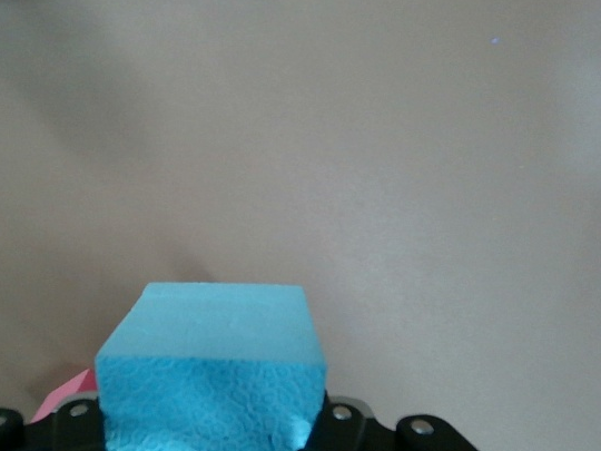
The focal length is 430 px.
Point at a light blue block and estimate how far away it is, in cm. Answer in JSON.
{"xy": [212, 373], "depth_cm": 10.4}
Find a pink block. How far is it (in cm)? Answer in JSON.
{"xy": [82, 382], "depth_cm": 45.2}
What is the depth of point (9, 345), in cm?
46.5
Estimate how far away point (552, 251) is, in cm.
46.9
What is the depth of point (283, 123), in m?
0.419
